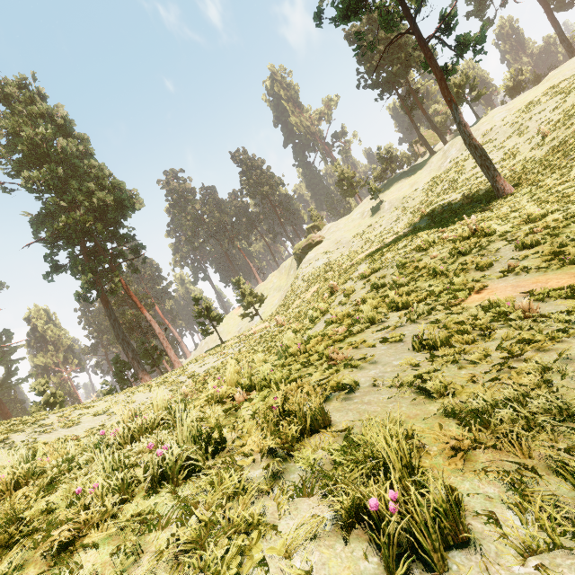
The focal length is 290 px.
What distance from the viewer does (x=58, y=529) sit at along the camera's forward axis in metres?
1.87

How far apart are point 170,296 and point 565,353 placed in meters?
82.5

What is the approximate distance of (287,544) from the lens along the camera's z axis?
1.55m

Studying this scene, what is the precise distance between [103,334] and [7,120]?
182 ft

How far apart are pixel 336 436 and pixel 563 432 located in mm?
1670

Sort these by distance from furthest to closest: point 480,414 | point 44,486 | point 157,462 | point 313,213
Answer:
point 313,213 → point 44,486 → point 157,462 → point 480,414

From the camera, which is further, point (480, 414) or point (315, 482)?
point (480, 414)

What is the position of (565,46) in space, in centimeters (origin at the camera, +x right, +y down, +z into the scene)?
(3884, -3369, 4016)

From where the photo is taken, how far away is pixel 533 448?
6.30 ft

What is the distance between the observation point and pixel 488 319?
192 inches

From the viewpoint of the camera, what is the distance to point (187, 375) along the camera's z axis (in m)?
18.5

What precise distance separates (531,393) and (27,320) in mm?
97390

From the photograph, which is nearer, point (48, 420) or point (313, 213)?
point (48, 420)

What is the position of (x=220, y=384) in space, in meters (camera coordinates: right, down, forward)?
(-1.04, 1.52, 4.49)

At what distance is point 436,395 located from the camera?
2.85 meters

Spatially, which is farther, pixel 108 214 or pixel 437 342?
pixel 108 214

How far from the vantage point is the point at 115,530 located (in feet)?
6.20

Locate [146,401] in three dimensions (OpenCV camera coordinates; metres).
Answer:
(-7.51, 6.07, 15.36)

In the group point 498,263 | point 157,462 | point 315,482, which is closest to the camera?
point 315,482

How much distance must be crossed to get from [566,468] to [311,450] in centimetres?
163

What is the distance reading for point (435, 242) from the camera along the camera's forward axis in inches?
504

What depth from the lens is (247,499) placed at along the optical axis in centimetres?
182

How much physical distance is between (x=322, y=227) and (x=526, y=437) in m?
57.5
